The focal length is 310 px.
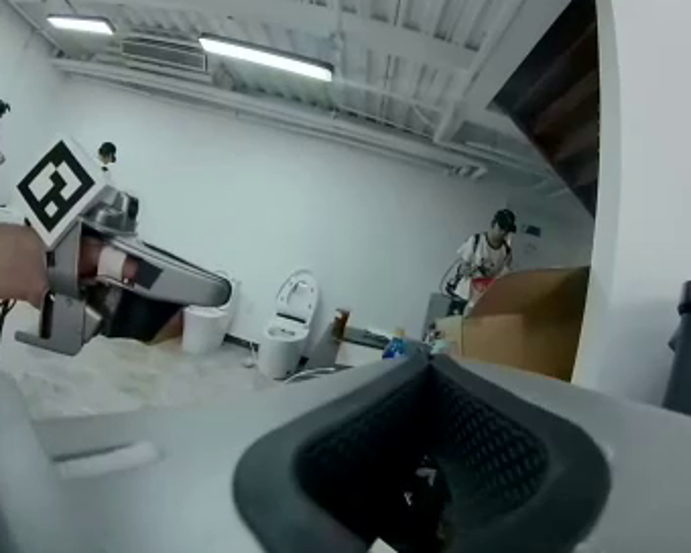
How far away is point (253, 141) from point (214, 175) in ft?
1.799

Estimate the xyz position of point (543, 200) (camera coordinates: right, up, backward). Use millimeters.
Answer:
(2326, 847, -3072)

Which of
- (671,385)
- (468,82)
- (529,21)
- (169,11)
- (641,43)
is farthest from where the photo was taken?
(169,11)

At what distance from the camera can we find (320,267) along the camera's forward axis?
3217 millimetres

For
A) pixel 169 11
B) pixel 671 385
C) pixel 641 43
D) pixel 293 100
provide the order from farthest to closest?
pixel 293 100 → pixel 169 11 → pixel 641 43 → pixel 671 385

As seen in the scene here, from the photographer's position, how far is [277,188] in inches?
125.94

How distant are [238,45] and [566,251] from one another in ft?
12.877

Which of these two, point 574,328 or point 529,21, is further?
point 529,21

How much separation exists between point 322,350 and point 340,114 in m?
2.630

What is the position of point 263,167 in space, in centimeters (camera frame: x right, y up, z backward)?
(-90.3, 110.7, -319.5)

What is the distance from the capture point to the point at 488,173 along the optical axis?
9.990 feet

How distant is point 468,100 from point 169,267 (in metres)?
2.355

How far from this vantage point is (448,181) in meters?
3.125

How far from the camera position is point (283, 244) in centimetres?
322.1

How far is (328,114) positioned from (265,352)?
2.358m

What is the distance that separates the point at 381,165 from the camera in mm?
3149

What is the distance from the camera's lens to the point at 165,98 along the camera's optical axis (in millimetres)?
3202

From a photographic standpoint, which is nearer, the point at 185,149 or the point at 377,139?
the point at 377,139

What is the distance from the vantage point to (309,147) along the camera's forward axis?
3.166 meters

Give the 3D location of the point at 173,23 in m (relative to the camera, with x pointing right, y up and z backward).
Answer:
(-1.837, 2.264, -2.331)

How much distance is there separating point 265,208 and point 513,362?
9.436ft

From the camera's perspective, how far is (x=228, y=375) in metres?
2.691

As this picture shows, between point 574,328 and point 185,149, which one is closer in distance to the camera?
point 574,328
